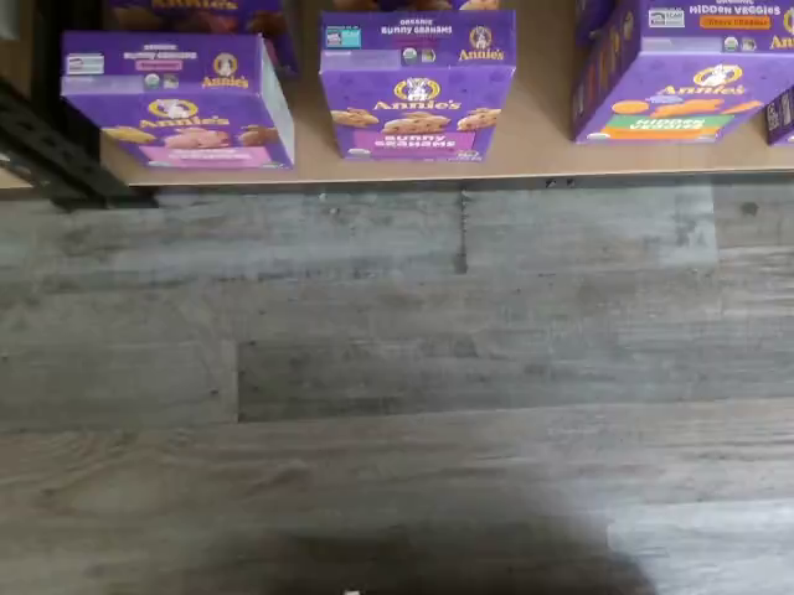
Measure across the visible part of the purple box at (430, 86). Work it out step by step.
Actual size ~ 13.6 cm
Edge pixels: (324, 86), (509, 86)
Size in pixels = 509 - 324 = 185 px
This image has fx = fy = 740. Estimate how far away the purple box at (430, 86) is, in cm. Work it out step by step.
Distance from the camera = focal length * actual size / size in pixels = 740 * 13.6 / 185 = 54.4 cm
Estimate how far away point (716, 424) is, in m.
0.762
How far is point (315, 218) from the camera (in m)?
0.790
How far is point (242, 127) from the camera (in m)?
0.594
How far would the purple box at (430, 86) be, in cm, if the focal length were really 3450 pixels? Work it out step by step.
Distance from the camera = focal length * actual size / size in pixels = 3450 * 13.6 / 185 = 253.6 cm
